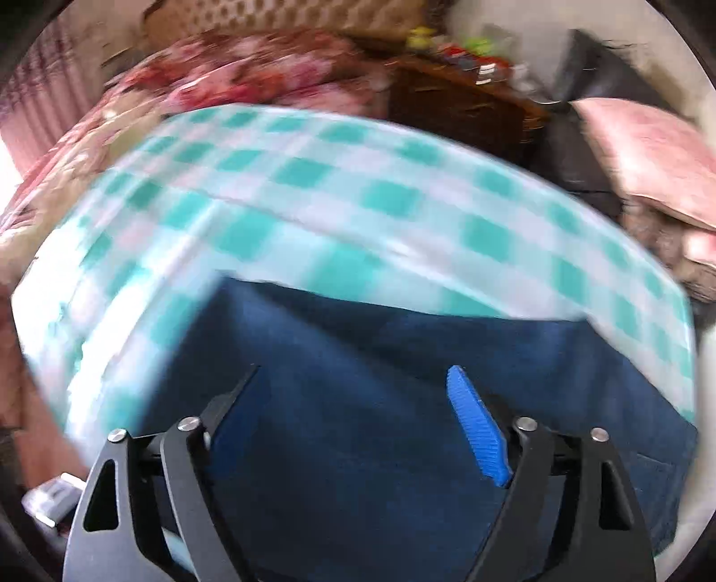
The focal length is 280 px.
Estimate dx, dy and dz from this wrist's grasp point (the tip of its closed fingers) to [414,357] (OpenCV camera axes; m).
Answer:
(0.037, 0.006, 0.063)

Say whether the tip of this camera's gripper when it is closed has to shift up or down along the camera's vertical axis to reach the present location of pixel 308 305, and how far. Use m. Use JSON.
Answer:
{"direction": "up", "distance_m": 0.031}

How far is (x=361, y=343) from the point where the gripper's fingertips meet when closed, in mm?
66

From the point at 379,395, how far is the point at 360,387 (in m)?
0.014

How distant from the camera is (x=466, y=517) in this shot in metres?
0.137

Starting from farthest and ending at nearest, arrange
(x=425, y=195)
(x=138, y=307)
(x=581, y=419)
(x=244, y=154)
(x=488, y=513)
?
(x=244, y=154) > (x=425, y=195) > (x=138, y=307) > (x=581, y=419) > (x=488, y=513)

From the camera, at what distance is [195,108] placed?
1.642 ft

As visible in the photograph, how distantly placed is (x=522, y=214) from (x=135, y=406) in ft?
1.513

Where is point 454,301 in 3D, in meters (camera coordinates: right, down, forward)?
(0.080, 0.004, 0.227)

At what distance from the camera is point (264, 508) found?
5.43 inches

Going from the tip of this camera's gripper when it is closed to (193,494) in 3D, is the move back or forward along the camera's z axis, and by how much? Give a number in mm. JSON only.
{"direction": "back", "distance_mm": 89}

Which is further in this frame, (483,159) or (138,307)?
(483,159)

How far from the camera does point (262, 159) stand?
32.3cm

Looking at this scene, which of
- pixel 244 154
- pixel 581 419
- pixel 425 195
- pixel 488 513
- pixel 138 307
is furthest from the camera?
pixel 244 154

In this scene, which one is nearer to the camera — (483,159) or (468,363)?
(468,363)

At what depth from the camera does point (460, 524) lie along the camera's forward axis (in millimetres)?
135

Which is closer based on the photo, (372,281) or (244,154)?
(372,281)

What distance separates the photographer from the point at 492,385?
0.183 meters

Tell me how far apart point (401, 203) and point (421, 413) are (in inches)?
8.26

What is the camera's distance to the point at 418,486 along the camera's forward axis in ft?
0.490

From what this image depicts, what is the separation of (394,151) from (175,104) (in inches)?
25.31

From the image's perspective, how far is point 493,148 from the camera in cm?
80.9

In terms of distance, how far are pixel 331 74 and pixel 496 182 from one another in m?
0.792

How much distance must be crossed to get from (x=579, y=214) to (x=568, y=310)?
0.633 ft

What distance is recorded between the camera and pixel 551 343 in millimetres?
187

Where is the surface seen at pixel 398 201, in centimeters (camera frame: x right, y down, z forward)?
(4.1, -10.3, 28.3)

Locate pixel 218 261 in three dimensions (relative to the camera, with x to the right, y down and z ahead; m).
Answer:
(-0.138, -0.035, 0.241)
